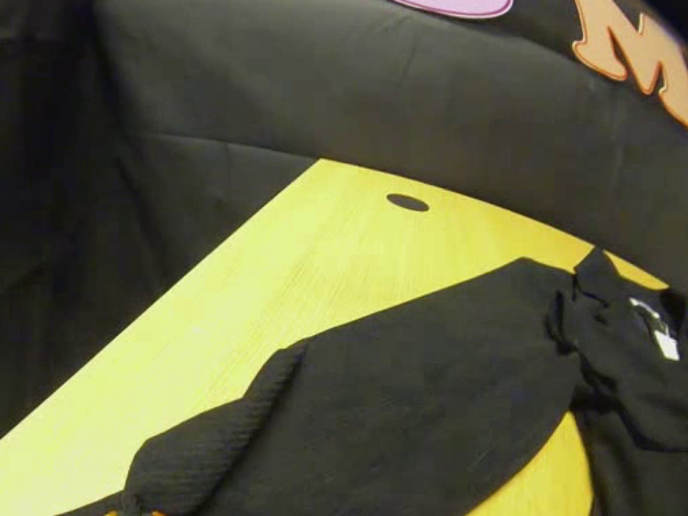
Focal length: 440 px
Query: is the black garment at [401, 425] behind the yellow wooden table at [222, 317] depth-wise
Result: no
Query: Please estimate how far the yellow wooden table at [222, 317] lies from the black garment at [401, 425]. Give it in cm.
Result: 11.7
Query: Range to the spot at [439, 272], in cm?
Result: 36.5
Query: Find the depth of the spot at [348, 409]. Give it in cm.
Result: 18.9
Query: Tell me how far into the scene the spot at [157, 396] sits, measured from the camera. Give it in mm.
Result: 163
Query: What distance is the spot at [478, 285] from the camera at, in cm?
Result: 34.9
